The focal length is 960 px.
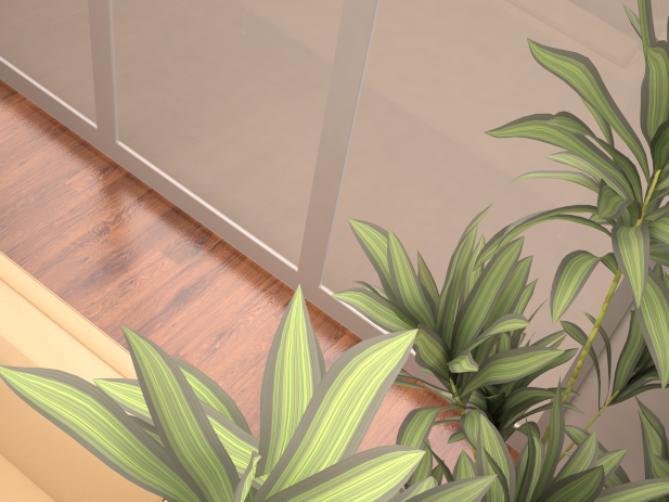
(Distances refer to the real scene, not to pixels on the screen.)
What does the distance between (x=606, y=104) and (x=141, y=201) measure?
7.87 feet

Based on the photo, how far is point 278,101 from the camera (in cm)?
309

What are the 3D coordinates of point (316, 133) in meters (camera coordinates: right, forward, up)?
(-0.06, 3.05, 0.36)

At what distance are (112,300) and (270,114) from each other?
0.91m

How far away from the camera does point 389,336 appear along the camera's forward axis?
0.89m

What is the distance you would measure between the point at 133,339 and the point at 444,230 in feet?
6.77

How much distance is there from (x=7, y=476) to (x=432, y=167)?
4.77ft

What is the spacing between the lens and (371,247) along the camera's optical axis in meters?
1.87

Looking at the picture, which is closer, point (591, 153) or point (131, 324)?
point (591, 153)

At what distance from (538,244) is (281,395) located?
177 centimetres

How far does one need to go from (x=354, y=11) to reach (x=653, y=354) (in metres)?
1.38

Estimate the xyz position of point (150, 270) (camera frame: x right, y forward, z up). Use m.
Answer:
(-0.68, 3.57, -0.08)

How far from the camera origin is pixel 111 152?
3.88m

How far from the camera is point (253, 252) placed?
362 cm

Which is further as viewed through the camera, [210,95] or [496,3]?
[210,95]

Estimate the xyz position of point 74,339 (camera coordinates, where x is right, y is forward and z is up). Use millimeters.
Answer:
(-635, 2344, -218)

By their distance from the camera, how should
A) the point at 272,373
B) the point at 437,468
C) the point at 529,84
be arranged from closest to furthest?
the point at 272,373 < the point at 437,468 < the point at 529,84

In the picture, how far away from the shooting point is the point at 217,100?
3280 millimetres

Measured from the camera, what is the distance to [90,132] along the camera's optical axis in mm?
3895

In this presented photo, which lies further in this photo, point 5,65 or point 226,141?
point 5,65

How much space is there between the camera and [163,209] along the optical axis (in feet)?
12.4

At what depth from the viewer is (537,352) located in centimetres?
175

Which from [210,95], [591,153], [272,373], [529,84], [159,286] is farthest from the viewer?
[159,286]
